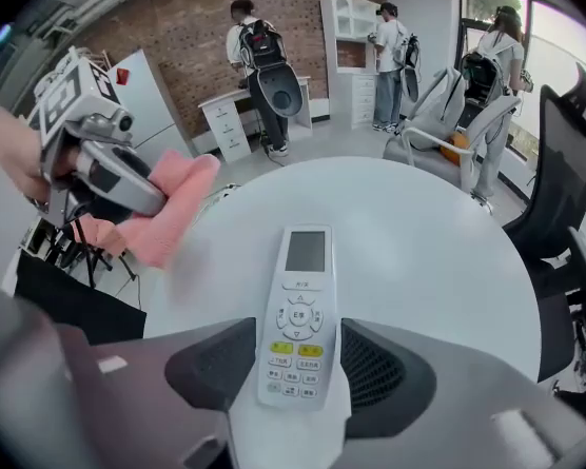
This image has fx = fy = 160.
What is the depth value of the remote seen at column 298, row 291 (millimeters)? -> 122
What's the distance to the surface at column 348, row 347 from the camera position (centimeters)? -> 7.3
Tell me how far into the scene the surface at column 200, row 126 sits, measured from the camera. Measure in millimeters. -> 1797
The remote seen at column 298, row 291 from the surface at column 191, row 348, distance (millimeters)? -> 86
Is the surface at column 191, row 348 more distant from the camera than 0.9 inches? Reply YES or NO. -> YES
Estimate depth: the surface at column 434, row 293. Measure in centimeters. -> 10.8
